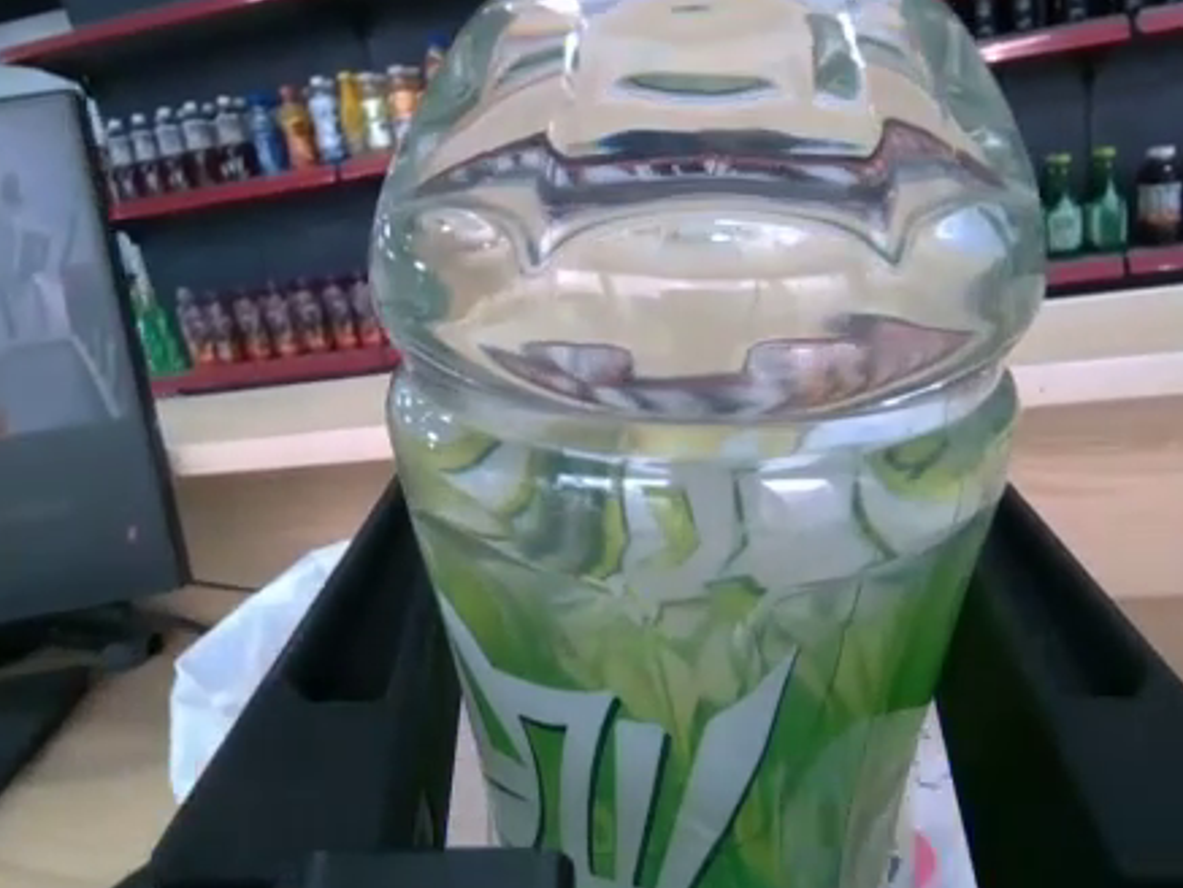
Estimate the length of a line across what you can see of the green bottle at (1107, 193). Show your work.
True size ≈ 21.1 cm
Edges: (1107, 147), (1107, 250)
Size in pixels = 250 - 147 = 103 px
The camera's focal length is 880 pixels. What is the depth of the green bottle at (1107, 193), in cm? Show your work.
Depth = focal length × true size / size in pixels = 880 × 21.1 / 103 = 180.3 cm
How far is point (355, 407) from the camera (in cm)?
56.8
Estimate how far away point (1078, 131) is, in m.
1.840
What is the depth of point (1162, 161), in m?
1.700
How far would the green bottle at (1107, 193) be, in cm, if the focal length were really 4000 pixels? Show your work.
Depth = focal length × true size / size in pixels = 4000 × 21.1 / 103 = 819.4 cm
